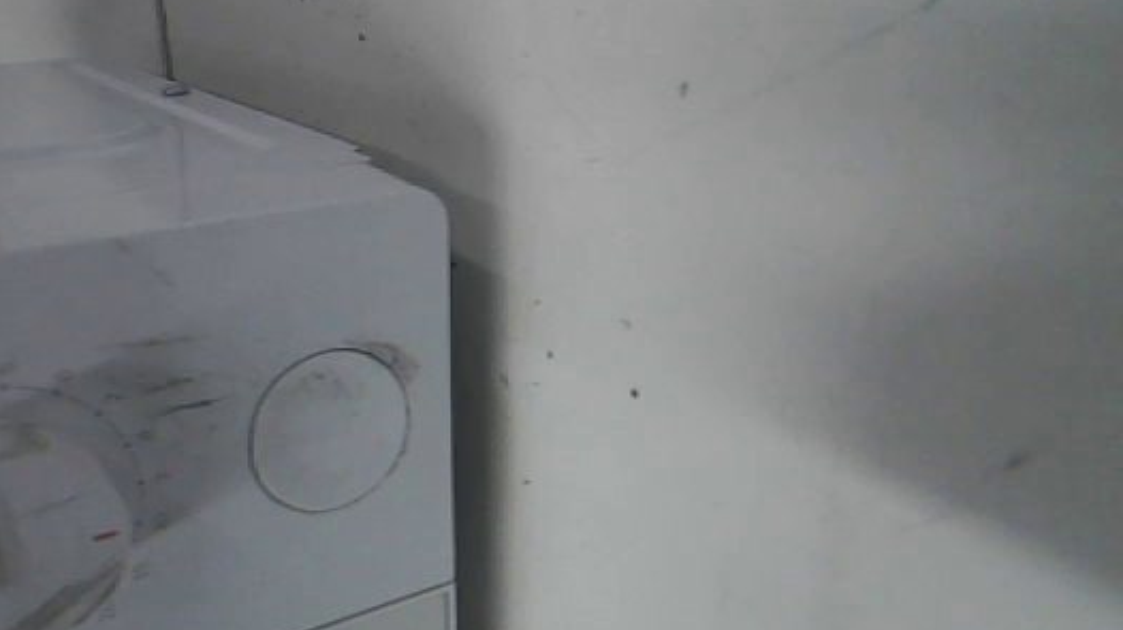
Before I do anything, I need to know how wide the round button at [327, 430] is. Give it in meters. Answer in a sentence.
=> A grasp on the round button at [327, 430] requires a jaw opening of about 0.035m.
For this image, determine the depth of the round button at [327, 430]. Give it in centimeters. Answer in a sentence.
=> Relative to the camera, the round button at [327, 430] sits at a depth of 21.3cm.
